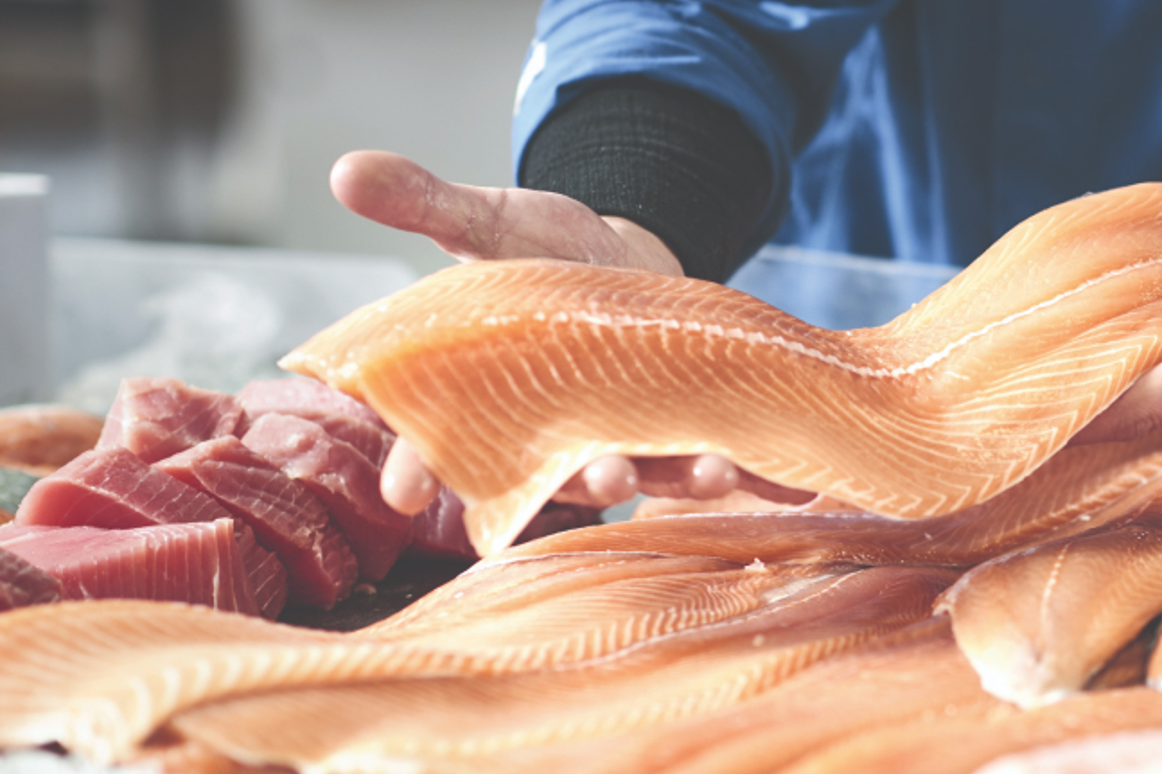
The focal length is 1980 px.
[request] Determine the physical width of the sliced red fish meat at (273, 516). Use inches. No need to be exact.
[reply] 3 in
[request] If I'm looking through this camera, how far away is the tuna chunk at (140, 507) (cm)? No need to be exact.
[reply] 81 cm
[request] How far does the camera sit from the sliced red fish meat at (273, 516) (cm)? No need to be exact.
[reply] 83 cm
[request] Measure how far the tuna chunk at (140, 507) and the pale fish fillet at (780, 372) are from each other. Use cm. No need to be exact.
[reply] 27 cm
